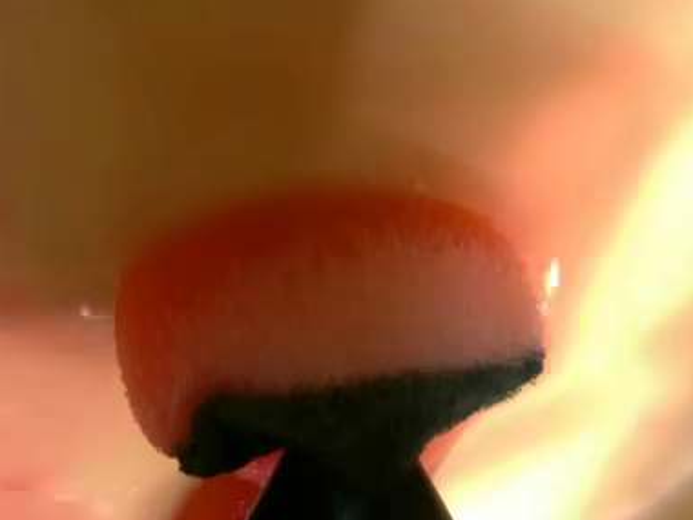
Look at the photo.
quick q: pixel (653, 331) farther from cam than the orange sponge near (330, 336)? yes
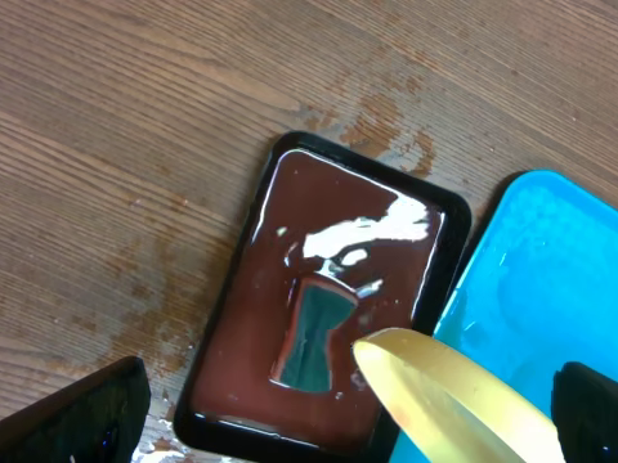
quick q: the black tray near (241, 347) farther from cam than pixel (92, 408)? yes
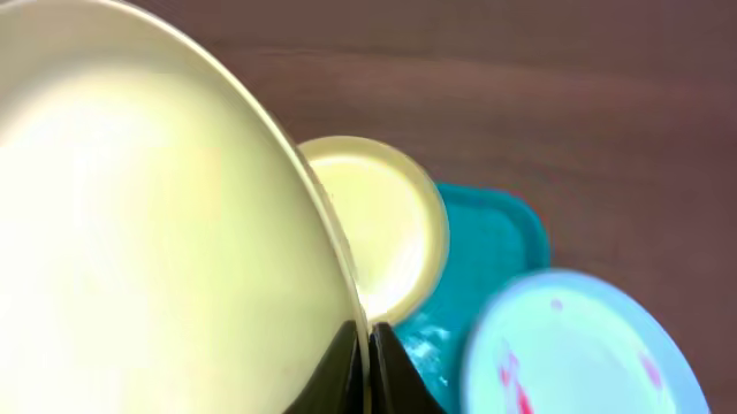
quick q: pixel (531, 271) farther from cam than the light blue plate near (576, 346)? yes
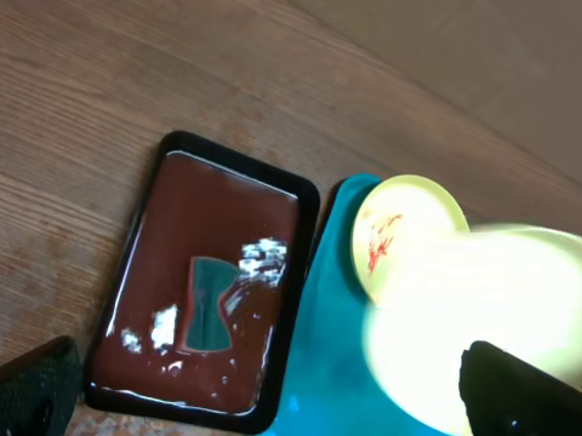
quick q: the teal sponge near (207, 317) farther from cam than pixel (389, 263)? no
